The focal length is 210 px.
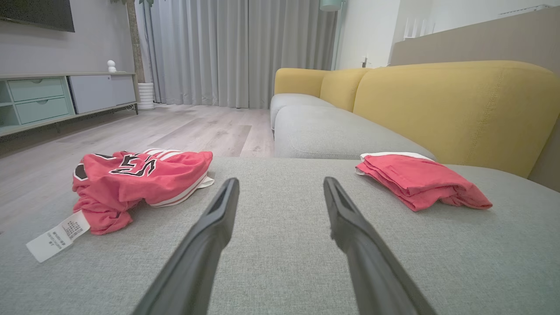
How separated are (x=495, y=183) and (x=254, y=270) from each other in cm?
55.1

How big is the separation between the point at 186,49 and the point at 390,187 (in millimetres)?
3926

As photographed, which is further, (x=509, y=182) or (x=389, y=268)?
(x=509, y=182)

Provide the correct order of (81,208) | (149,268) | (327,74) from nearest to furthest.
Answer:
1. (149,268)
2. (81,208)
3. (327,74)

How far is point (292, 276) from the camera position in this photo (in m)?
0.218

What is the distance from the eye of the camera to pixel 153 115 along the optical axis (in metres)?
2.684

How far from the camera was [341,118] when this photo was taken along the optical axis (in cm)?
113.8

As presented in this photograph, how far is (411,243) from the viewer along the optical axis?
262 mm

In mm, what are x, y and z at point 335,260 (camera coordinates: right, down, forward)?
(61, 104, 236)

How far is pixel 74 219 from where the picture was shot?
0.791 ft

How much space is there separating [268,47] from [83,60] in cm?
239.5

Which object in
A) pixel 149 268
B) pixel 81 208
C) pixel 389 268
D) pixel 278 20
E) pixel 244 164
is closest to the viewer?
pixel 389 268

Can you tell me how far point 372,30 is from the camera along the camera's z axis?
6.801ft

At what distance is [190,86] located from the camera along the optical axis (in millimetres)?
3563

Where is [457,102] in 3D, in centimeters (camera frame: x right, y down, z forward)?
(63.3, -23.1, 73.9)

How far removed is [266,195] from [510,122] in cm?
82.5

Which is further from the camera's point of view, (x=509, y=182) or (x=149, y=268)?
(x=509, y=182)

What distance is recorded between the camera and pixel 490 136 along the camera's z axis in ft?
2.177

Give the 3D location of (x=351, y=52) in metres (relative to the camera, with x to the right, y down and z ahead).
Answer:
(0.894, -1.430, 2.643)

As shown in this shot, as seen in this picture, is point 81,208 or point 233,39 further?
point 233,39

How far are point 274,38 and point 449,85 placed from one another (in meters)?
3.183

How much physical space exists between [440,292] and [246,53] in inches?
149.67

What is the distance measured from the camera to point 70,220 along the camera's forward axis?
0.779 ft
